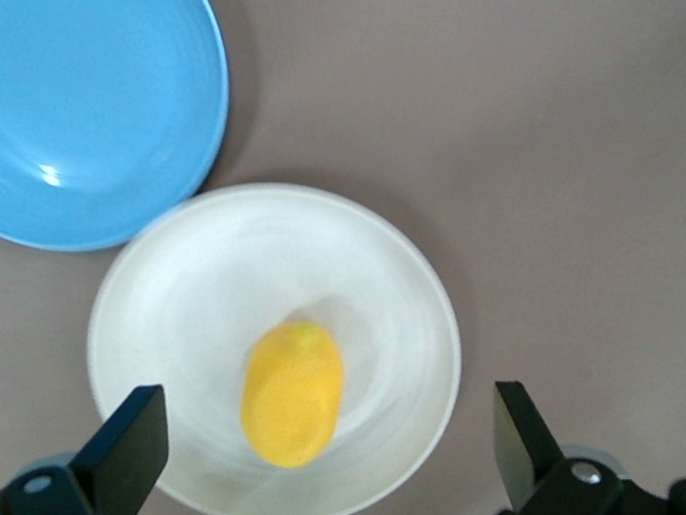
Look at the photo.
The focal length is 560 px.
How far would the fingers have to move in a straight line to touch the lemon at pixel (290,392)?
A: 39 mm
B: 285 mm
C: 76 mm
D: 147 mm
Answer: D
